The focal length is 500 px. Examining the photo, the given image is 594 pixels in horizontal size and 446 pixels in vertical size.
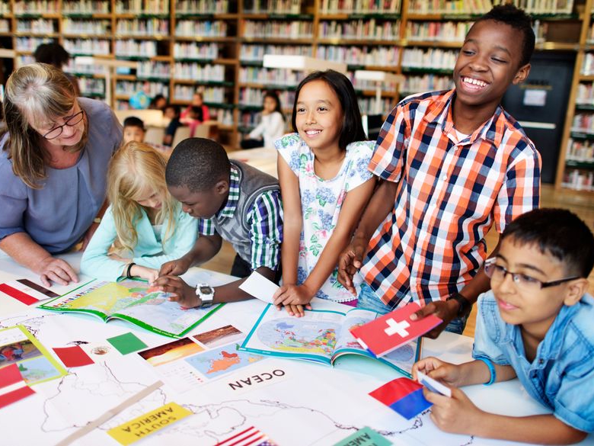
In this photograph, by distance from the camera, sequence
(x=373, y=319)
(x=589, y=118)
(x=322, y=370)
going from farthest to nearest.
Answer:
(x=589, y=118) > (x=373, y=319) > (x=322, y=370)

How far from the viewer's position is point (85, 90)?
9.60m

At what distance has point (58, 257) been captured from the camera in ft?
5.74

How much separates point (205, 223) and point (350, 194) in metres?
0.48

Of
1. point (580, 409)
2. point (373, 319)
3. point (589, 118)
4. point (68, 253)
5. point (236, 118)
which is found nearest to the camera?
point (580, 409)

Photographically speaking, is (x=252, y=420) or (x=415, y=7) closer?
(x=252, y=420)

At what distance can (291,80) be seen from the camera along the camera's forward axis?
7.93 m

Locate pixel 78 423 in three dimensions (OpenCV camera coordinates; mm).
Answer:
(-377, 345, 863)

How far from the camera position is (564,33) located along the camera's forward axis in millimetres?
6558

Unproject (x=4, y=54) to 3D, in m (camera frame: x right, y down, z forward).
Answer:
(-2.16, -1.25, 3.71)

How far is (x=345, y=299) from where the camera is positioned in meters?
1.57

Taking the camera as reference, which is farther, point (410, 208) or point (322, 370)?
point (410, 208)

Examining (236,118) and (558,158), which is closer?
(558,158)

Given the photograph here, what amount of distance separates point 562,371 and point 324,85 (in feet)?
3.12

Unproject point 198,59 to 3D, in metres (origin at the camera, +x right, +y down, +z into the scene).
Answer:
(-1.70, -2.82, 8.60)

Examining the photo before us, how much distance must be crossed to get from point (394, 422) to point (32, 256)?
126 cm

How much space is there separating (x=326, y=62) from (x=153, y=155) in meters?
1.50

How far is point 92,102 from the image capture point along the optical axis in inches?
70.1

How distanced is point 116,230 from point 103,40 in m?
9.09

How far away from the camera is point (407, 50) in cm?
714

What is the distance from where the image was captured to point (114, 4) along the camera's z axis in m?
9.13

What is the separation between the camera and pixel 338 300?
1572 millimetres

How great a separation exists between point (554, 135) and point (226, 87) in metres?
5.25
